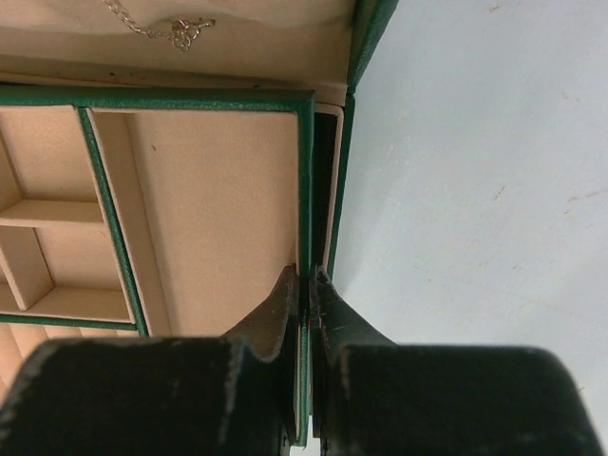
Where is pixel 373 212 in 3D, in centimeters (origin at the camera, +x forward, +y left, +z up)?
(21.0, -3.7, 1.0)

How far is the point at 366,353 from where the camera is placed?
0.034 metres

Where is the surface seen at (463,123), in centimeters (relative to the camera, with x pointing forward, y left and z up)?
(18.4, -7.7, 5.3)

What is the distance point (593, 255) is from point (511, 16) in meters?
0.142

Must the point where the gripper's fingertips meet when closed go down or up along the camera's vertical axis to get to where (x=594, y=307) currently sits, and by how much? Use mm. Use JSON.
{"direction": "down", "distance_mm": 31}

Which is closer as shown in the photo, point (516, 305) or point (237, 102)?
point (237, 102)

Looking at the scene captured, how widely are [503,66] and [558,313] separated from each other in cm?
16.0

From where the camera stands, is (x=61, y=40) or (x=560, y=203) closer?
(x=61, y=40)

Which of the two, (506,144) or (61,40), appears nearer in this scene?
(61,40)

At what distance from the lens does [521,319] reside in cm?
23.8

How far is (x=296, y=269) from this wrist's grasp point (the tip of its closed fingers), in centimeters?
1.6

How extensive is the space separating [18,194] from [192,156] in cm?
7.7

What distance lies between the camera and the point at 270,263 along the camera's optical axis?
152mm

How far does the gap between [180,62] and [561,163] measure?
0.615ft

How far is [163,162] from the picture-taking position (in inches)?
5.31

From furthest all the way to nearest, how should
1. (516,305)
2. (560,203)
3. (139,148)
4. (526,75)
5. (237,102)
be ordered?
1. (516,305)
2. (560,203)
3. (526,75)
4. (139,148)
5. (237,102)

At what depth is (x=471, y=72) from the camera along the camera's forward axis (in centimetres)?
17.3

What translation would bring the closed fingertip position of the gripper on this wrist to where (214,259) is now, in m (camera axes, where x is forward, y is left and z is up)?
(0.003, 0.037, 0.005)

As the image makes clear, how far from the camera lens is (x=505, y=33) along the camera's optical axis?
0.539ft

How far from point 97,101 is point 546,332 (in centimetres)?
27.7

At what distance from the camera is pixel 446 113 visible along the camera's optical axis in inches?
7.18

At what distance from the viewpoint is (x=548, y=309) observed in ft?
0.764

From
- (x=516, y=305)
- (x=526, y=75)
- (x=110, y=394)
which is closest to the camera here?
(x=110, y=394)

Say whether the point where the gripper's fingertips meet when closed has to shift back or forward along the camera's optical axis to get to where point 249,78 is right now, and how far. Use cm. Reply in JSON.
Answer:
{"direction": "back", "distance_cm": 2.0}

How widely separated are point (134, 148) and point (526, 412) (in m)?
0.137

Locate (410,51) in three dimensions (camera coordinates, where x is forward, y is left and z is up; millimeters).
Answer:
(171, -47, 83)

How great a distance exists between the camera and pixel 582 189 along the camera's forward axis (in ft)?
0.640
